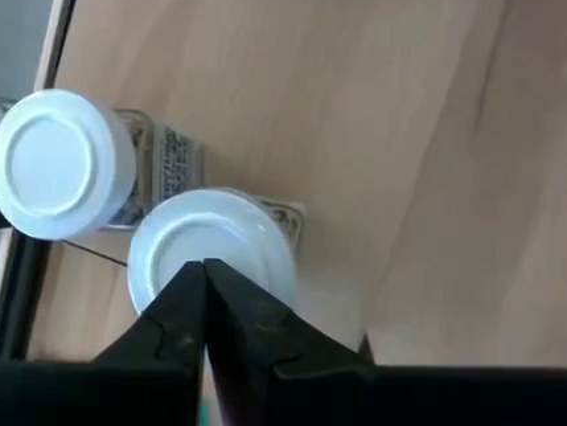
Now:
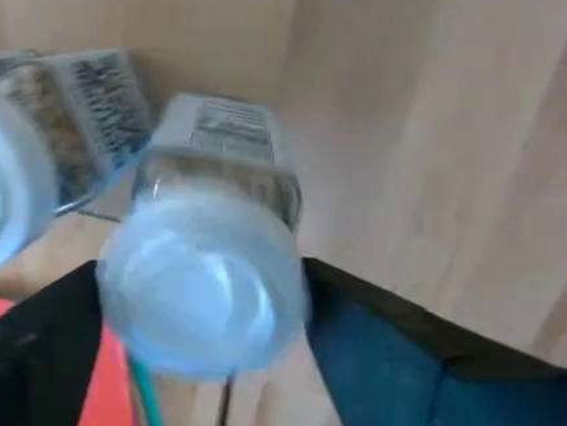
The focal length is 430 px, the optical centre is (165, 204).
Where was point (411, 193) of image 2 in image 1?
[529, 325]
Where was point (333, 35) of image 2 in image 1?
[448, 162]
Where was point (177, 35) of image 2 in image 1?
[318, 136]
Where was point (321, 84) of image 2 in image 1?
[434, 204]
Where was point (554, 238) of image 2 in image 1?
out of view
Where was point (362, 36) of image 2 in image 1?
[476, 166]
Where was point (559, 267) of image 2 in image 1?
out of view
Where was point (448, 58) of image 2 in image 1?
[564, 195]
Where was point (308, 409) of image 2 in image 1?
out of view
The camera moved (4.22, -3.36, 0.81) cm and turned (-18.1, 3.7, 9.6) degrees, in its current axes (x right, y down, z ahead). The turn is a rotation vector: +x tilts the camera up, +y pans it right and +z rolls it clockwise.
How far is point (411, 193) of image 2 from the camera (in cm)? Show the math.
In image 1: (529, 325)
Lens distortion: small
With the camera's turn undone = (529, 325) rotated by (18.1, -3.7, -9.6) degrees = (482, 129)
Disparity in x = 482 − 411 = 71 px
Pixels from centre = 482 − 165 = 317 px
Depth = (focal length × move right − pixels from centre × move ahead) / disparity = (430 × 4.22 − 317 × 0.81) / 71 = (1814.6 − 256.77) / 71 = 1557.83 / 71 = 21.9 cm
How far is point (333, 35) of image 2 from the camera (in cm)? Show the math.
In image 1: (448, 162)
Lens distortion: small
With the camera's turn undone = (448, 162) rotated by (18.1, -3.7, -9.6) degrees = (413, -29)
Disparity in x = 413 − 333 = 80 px
Pixels from centre = 413 − 165 = 248 px
Depth = (focal length × move right − pixels from centre × move ahead) / disparity = (430 × 4.22 − 248 × 0.81) / 80 = (1814.6 − 200.88) / 80 = 1613.72 / 80 = 20.2 cm
